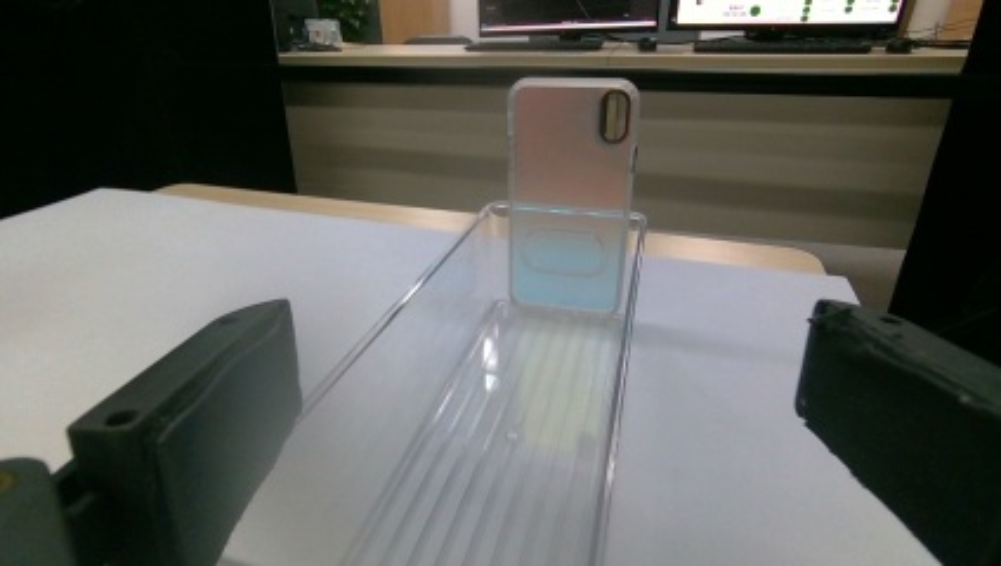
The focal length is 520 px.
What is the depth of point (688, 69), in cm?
103.2
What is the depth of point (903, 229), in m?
1.377
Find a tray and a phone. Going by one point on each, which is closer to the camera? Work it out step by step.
Tray: pixel (447, 465), depth ≈ 23.5 cm
Phone: pixel (572, 114), depth ≈ 28.9 cm
Depths: 23.5 < 28.9
Answer: tray
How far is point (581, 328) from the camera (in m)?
0.329
